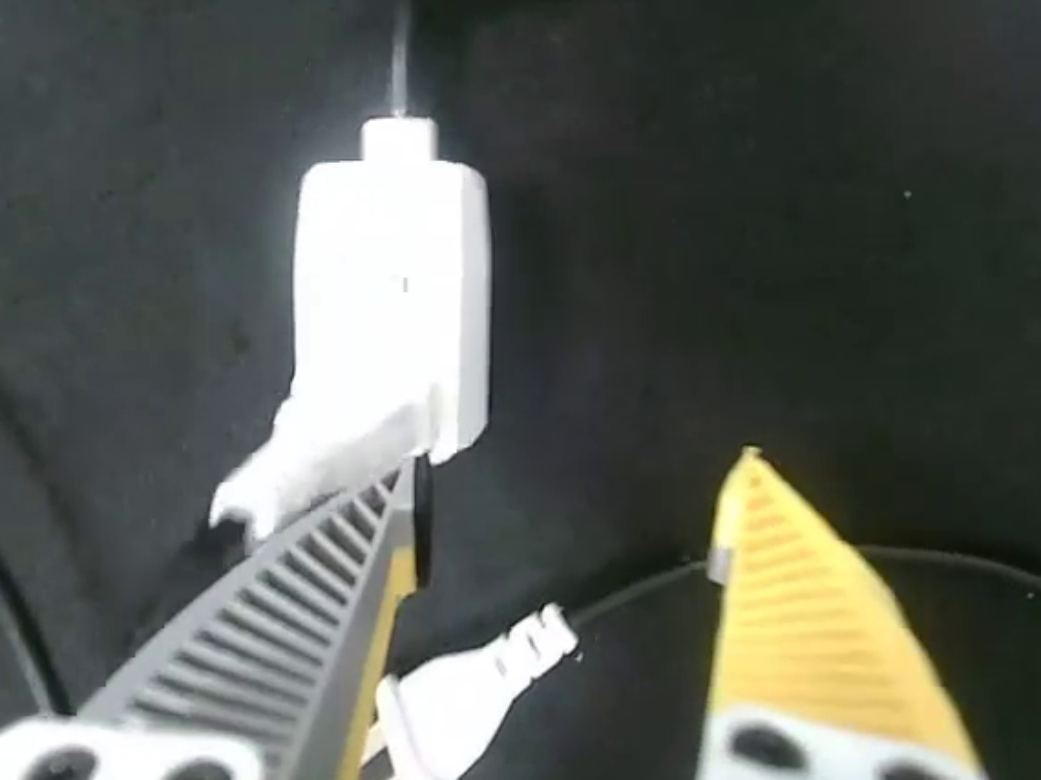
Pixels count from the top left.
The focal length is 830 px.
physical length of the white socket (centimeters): 4.8
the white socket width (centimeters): 3.3
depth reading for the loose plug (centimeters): 15.5
